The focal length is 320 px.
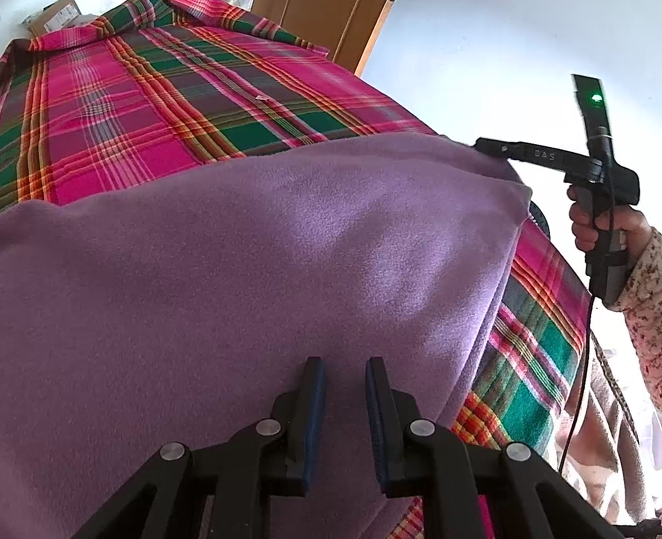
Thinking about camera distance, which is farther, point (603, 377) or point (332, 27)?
point (332, 27)

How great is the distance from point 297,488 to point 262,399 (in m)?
0.050

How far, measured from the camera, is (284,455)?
0.227 ft

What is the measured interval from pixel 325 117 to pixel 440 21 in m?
1.252

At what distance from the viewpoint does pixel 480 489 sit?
59mm

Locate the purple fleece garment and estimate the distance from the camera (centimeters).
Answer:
[227, 293], 12.5 centimeters

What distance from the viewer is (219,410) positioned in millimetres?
101

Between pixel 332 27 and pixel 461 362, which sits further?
pixel 332 27

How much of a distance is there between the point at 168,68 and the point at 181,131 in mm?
155

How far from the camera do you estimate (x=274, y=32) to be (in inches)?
16.15

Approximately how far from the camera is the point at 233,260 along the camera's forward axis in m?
0.132

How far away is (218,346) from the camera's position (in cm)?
11.3

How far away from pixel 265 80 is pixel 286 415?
33.2 cm

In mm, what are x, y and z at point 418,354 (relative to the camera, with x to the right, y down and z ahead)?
(40, 39, 137)

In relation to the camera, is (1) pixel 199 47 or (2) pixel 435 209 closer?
(2) pixel 435 209

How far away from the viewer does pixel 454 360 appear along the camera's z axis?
0.143m

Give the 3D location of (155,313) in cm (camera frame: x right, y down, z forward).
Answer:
(-7.0, 1.6, 11.0)

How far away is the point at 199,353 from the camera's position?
10.9 centimetres

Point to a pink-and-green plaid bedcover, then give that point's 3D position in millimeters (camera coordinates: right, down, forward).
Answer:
(109, 92), at (-217, -173, 214)
